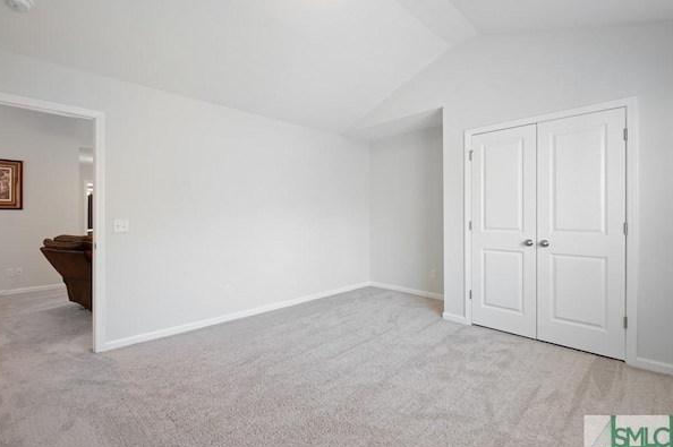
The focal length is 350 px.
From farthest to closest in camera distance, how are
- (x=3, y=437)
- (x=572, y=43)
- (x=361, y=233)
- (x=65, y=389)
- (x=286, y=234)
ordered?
(x=361, y=233), (x=286, y=234), (x=572, y=43), (x=65, y=389), (x=3, y=437)

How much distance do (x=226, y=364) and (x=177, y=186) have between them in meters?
1.82

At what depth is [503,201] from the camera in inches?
133

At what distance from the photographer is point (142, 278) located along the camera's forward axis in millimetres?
3277

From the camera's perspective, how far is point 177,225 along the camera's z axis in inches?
137

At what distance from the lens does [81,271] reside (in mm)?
3980

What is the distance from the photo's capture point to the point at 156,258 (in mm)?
3362

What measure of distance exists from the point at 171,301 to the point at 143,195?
1.08 m

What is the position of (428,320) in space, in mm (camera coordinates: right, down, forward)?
(1012, 1067, 3783)

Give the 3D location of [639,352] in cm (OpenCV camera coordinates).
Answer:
(234, 100, 266)

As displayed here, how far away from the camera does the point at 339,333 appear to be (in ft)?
11.2

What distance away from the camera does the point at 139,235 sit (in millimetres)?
3251

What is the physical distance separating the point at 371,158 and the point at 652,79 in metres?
3.53

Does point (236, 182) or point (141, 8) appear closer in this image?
point (141, 8)

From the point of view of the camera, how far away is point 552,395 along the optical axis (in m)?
2.25

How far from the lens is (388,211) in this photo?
212 inches

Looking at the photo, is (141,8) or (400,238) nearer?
(141,8)

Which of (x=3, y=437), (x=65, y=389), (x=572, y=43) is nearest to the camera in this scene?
(x=3, y=437)

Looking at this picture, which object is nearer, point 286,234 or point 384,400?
point 384,400

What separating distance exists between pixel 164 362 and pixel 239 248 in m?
1.49

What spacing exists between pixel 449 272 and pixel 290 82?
8.84 ft

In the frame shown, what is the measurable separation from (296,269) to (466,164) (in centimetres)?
247

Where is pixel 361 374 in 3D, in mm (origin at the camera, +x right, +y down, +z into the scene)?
(190, 1122, 2575)
